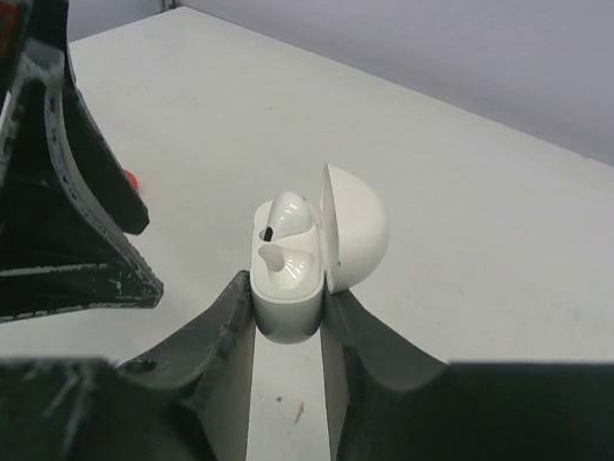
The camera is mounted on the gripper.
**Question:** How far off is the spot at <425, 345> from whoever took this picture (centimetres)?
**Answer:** About 34.2 cm

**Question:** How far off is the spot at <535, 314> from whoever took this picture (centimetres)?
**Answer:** About 37.2 cm

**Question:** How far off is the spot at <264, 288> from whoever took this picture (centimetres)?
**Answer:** About 12.0 cm

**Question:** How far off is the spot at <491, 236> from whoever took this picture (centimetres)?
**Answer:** About 43.5 cm

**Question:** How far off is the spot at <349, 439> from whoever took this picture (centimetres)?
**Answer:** About 7.9 cm

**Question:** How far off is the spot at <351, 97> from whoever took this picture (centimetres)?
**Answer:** About 60.8 cm

